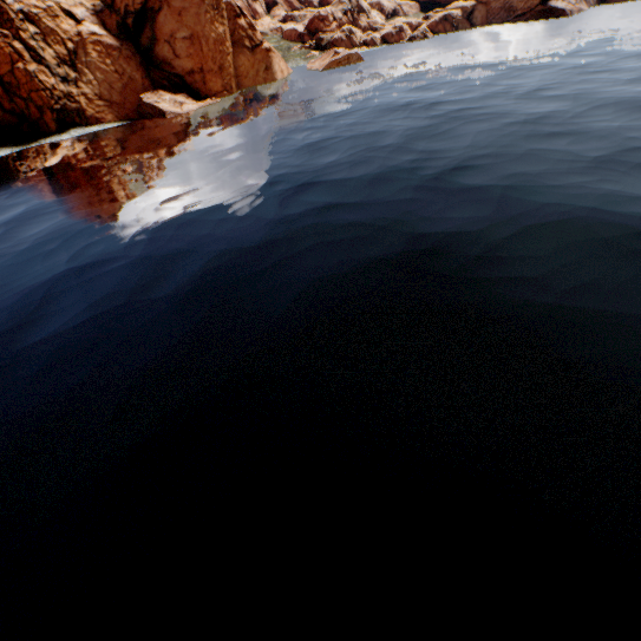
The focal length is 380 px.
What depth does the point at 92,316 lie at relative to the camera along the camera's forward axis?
15.5 meters

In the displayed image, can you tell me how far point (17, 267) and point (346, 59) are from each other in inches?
2563

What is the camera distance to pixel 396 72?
2025 inches

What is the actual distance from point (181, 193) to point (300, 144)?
10767mm

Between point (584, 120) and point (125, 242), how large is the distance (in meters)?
30.2

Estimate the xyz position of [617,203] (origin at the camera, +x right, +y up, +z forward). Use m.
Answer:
(12.88, 5.08, 15.71)

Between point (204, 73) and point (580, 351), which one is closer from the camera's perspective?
point (580, 351)

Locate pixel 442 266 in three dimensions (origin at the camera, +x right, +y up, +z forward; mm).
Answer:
(4703, 2116, 14335)

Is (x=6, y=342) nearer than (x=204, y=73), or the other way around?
(x=6, y=342)

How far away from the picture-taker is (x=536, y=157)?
21078mm

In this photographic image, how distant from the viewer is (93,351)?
13.8 metres

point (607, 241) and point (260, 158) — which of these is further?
point (260, 158)

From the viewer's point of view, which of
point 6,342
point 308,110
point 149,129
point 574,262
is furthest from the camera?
point 149,129

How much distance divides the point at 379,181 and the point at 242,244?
9263mm

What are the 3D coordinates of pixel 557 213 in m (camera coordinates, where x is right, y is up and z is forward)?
(10.38, 4.71, 15.98)

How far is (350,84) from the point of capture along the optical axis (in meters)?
49.5

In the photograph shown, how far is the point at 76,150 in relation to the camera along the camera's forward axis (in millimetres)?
41937

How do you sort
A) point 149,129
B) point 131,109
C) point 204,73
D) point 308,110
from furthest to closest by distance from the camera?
point 204,73 → point 131,109 → point 149,129 → point 308,110

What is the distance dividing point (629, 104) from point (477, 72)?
2247 centimetres

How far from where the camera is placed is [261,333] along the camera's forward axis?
1307 centimetres

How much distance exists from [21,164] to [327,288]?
142ft

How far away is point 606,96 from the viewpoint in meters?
28.2

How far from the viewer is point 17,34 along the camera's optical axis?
45.2m
